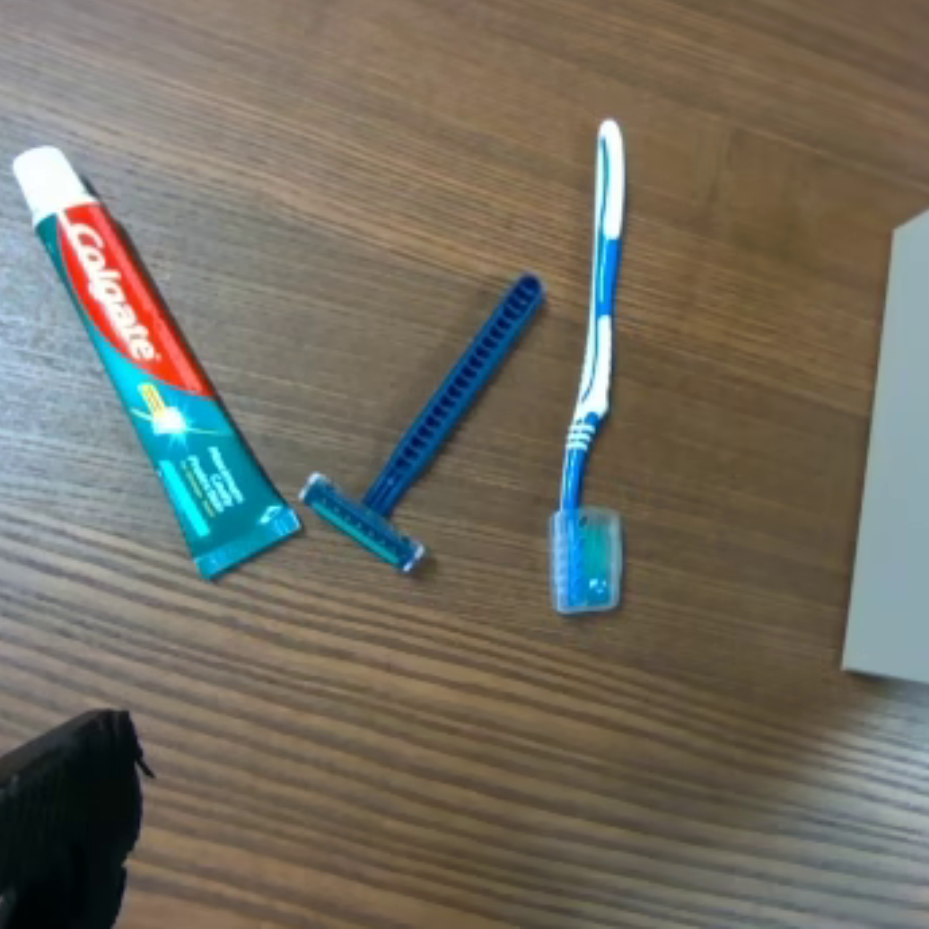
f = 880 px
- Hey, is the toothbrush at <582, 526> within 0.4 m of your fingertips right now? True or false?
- True.
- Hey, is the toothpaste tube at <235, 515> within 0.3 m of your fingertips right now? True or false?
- True.
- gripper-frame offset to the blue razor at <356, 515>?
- Left 0.068 m, then down 0.077 m, then forward 0.181 m.
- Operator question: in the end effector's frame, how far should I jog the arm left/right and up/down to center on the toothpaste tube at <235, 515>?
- Left 0.106 m, then down 0.072 m.
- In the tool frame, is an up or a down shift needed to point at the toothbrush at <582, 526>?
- Down.
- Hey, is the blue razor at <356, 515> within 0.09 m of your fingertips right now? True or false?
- False.
